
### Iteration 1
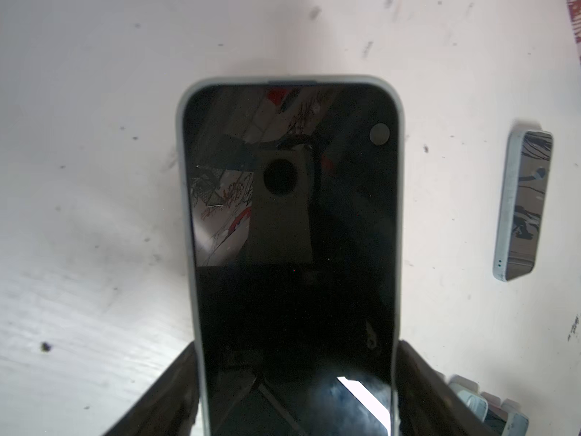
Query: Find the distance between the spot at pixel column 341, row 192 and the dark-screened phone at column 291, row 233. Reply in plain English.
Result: My estimate is 21 mm.

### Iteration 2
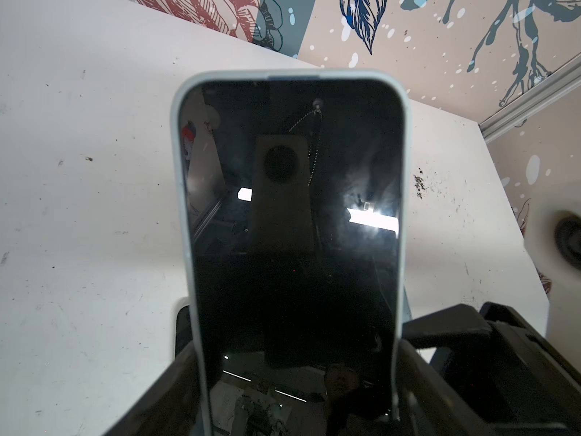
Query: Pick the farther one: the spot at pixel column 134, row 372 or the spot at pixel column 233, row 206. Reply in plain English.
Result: I'd go with the spot at pixel column 134, row 372.
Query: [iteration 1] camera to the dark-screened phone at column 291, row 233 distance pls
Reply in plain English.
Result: I'd say 80 mm.
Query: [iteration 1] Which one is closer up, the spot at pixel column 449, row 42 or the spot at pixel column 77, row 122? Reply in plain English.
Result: The closer one is the spot at pixel column 77, row 122.
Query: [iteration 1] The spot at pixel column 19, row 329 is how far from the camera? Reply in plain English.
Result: About 99 mm.
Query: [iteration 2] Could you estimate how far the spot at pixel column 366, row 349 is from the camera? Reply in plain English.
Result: 91 mm.
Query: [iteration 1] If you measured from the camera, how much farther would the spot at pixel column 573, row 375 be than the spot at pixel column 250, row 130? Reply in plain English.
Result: 376 mm, approximately.
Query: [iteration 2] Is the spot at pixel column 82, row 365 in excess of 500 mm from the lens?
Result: no
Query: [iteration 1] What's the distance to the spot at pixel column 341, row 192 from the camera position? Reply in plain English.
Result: Roughly 79 mm from the viewpoint.
